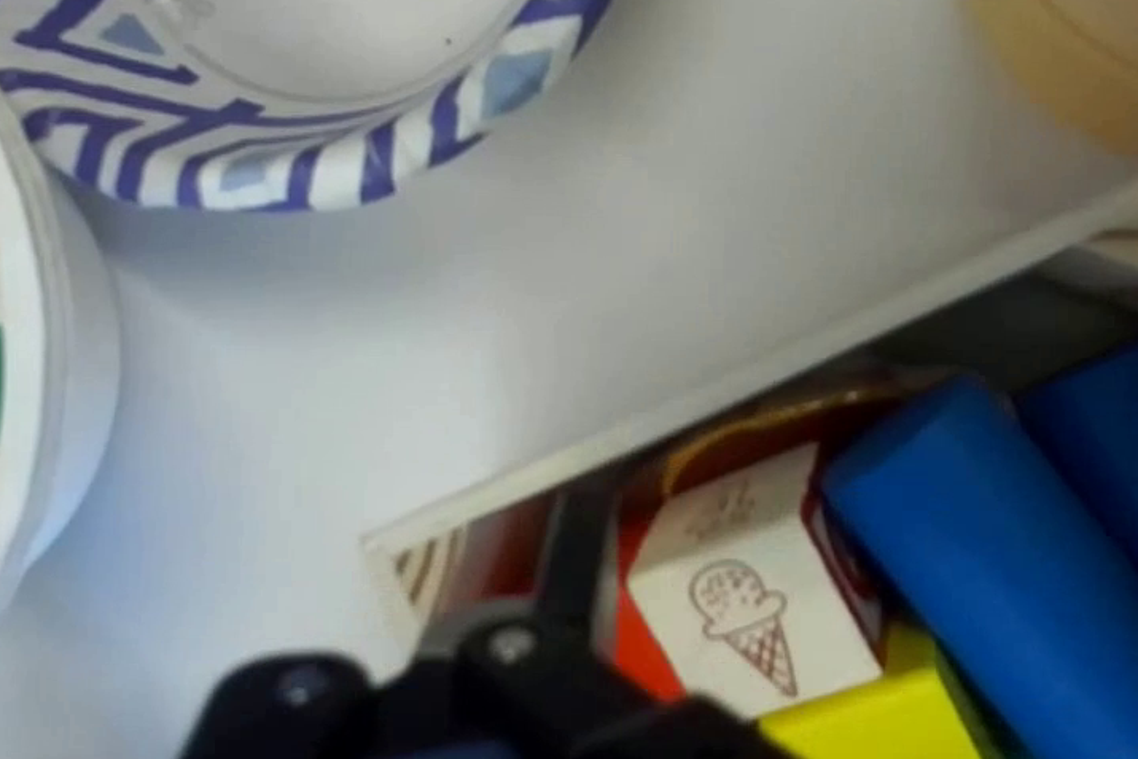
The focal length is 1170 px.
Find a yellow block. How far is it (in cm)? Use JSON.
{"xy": [885, 735], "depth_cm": 16.7}
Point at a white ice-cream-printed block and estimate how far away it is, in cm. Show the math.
Position in the image: (758, 608)
Opposite edges: (709, 484), (796, 702)
Size in pixels = √((796 - 709)² + (702 - 484)²) = 235 px
Physical size ≈ 3.5 cm
Depth = focal length × physical size / size in pixels = 1170 × 3.5 / 235 = 17.4 cm
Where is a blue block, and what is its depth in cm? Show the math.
Position in the image: (949, 497)
Opposite edges: (951, 655), (1104, 533)
Size in pixels = √((1104 - 951)² + (655 - 533)²) = 196 px
Physical size ≈ 2.8 cm
Depth = focal length × physical size / size in pixels = 1170 × 2.8 / 196 = 16.7 cm
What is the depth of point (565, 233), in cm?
23.1
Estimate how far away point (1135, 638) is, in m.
0.17
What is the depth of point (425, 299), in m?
0.23
